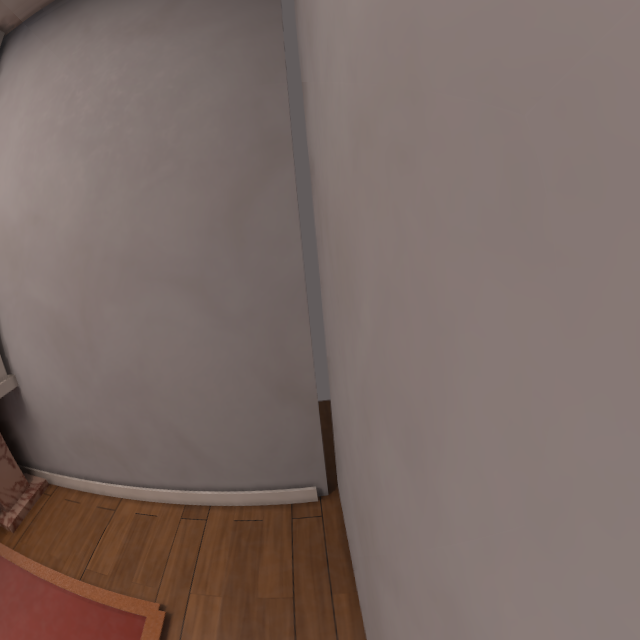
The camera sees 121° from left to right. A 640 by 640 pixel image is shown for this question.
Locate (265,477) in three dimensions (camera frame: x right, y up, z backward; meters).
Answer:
(-0.235, -0.680, -1.173)

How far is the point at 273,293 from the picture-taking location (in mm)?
969

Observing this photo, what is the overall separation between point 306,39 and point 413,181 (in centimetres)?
72.1

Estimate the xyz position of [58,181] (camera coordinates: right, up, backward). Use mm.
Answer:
(-1014, 537, -775)

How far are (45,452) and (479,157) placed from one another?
80.72 inches

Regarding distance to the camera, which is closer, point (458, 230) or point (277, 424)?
point (458, 230)

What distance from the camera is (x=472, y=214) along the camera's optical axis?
100mm

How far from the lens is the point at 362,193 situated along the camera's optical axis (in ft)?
0.881

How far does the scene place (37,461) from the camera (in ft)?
3.617

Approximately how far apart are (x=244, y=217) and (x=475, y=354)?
0.906 meters

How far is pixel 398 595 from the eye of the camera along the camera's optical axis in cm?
23.2

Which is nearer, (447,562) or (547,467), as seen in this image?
(547,467)

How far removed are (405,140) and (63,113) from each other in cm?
140.9

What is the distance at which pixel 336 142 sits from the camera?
36.4 cm

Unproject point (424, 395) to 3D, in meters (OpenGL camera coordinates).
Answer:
(0.063, -0.045, -0.171)

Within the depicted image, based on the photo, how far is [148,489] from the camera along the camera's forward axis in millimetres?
1137

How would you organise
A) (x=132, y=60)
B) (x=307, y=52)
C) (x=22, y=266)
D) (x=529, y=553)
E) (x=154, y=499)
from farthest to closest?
(x=154, y=499) → (x=22, y=266) → (x=132, y=60) → (x=307, y=52) → (x=529, y=553)

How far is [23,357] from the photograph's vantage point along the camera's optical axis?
0.941 meters

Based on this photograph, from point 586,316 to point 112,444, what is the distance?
156.2 centimetres

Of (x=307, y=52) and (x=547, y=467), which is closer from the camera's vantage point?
(x=547, y=467)

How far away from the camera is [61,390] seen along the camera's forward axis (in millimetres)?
999

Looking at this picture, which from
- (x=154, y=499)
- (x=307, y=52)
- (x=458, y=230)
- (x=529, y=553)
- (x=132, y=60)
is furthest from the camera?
(x=154, y=499)

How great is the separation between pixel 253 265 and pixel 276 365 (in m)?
0.351
